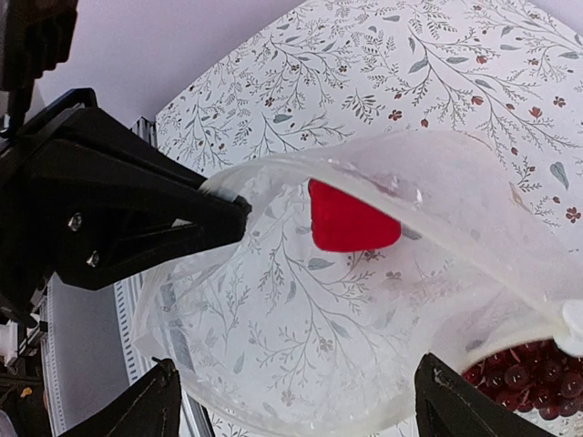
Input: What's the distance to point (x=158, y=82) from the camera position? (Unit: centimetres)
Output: Depth: 63.3cm.
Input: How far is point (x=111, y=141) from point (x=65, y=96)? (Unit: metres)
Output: Around 0.056m.
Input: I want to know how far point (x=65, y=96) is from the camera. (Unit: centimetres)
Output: 11.3cm from the camera.
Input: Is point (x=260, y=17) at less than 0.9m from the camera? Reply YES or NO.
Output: YES.
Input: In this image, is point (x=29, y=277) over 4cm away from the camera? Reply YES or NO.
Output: YES.
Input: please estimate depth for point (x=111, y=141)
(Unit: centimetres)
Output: It's about 9.7cm away.
